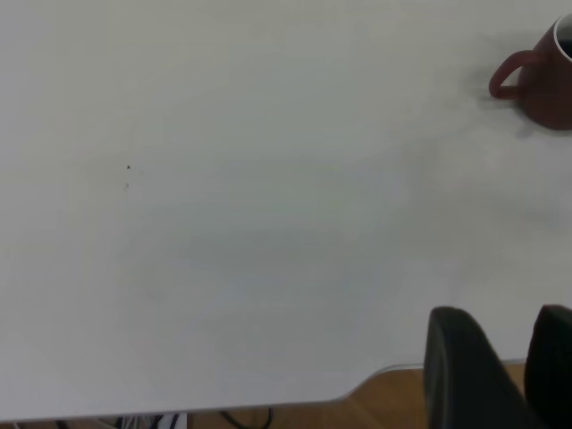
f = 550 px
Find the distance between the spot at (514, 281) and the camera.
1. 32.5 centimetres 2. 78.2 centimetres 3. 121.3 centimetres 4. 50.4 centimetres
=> 4
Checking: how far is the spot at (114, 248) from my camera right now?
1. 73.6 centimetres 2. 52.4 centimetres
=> 2
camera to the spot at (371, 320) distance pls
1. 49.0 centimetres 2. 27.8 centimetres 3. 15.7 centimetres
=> 1
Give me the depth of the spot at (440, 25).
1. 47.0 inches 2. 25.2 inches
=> 2
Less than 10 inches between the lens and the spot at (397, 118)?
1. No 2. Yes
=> 1
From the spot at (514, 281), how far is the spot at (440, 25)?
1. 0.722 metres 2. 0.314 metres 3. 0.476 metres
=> 2
